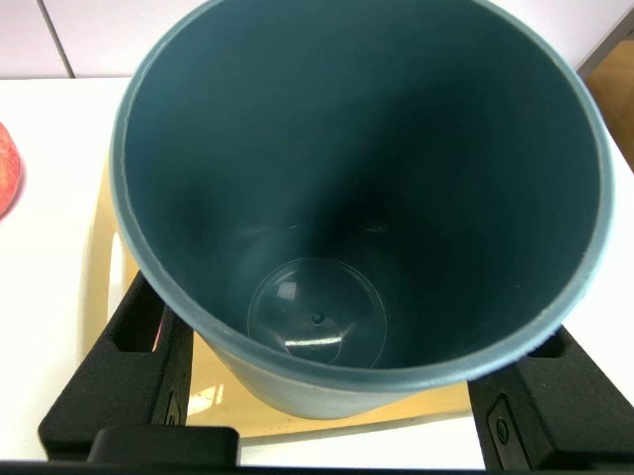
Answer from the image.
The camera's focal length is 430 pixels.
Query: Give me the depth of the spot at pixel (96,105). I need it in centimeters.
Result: 30.2 centimeters
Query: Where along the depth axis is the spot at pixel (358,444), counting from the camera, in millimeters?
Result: 227 millimeters
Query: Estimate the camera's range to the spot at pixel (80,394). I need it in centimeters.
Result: 7.5 centimeters
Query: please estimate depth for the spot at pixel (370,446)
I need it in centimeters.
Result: 22.8 centimeters
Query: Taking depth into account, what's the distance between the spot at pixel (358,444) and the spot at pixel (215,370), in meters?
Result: 0.085 meters
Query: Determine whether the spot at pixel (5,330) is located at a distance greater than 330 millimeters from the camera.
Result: no
